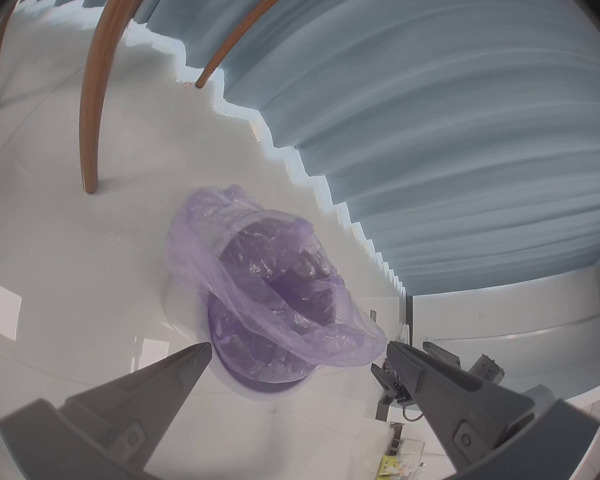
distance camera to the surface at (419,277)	155.2 cm.
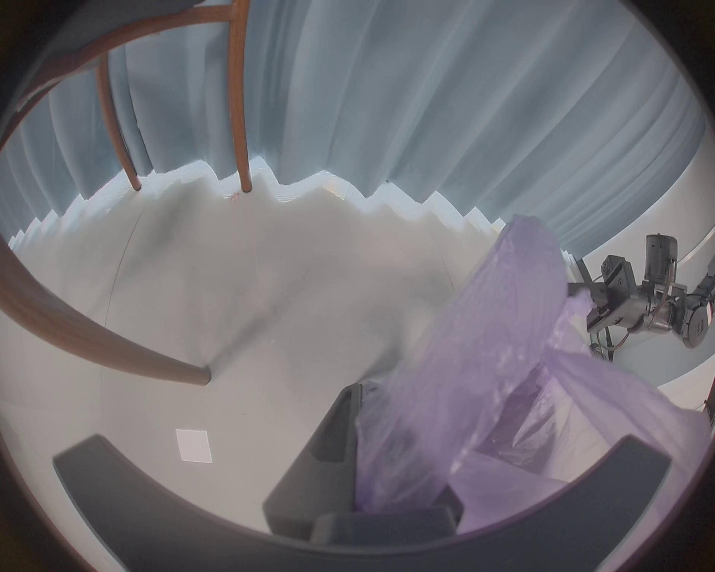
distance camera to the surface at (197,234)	32.1 cm.
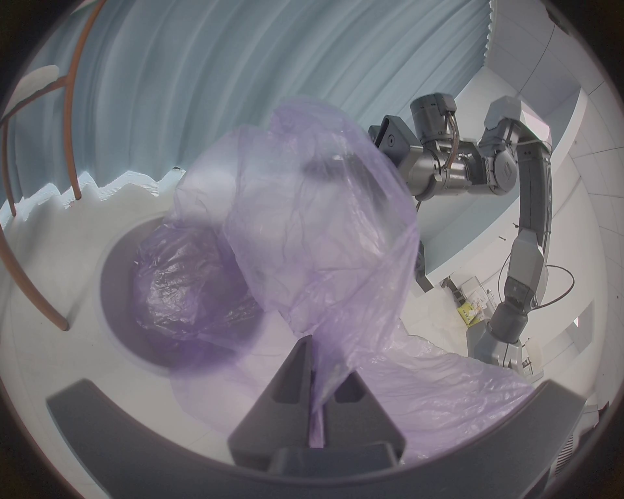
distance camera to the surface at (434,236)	180.6 cm.
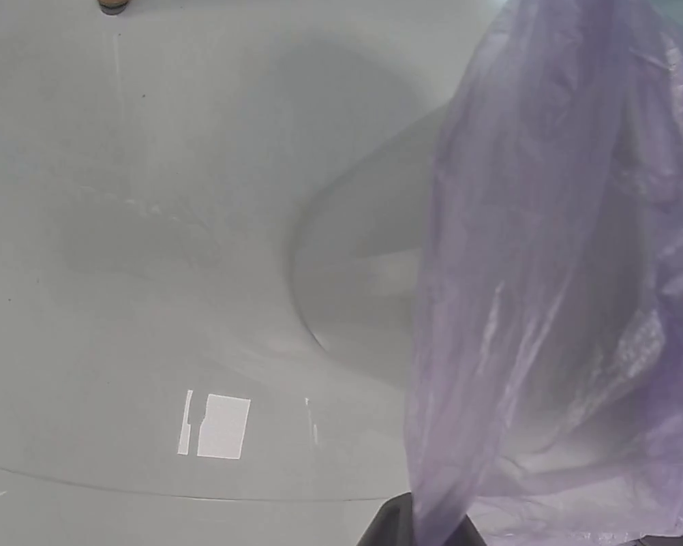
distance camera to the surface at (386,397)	30.3 cm.
